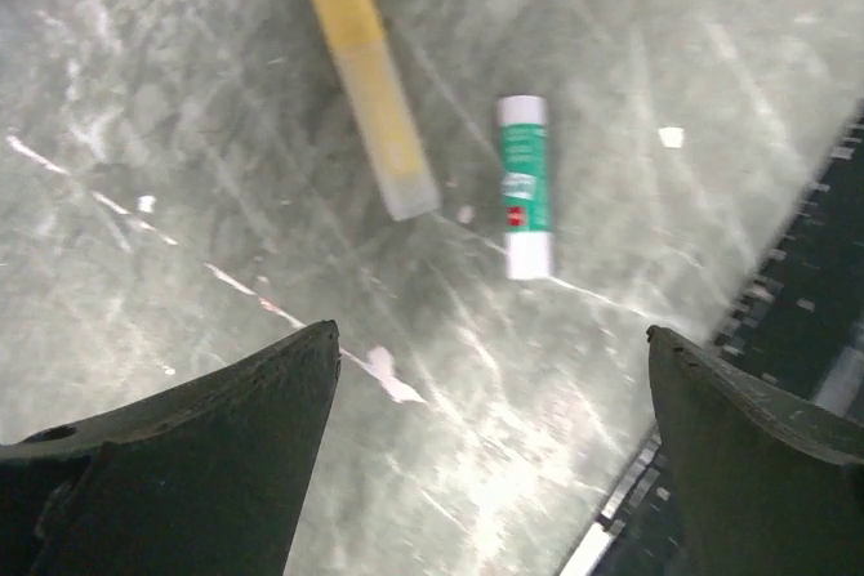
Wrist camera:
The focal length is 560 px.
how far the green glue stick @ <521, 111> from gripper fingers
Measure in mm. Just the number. 130
